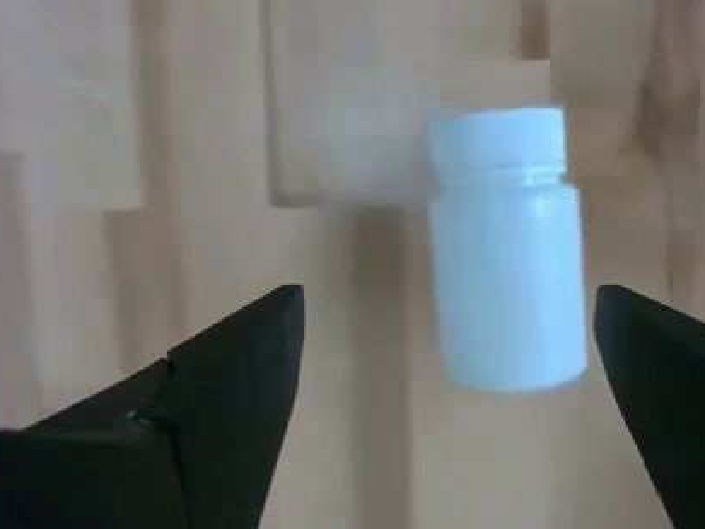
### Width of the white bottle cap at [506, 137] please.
1.3 centimetres

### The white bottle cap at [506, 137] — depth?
13.2 centimetres

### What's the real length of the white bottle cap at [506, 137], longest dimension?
3.2 centimetres

